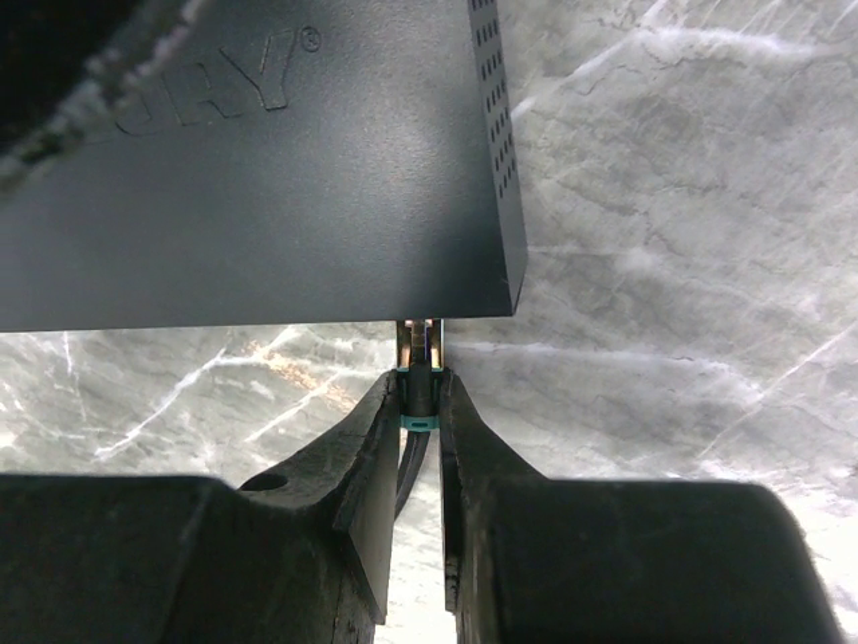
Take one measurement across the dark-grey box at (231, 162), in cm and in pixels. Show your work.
Physical size ≈ 9.4 cm
Opposite edges: (56, 167), (513, 154)
Size in pixels = √((513 - 56)² + (167 - 154)²) = 457 px
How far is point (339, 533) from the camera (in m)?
0.062
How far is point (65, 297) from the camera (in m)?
0.129
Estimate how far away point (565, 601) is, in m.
0.029
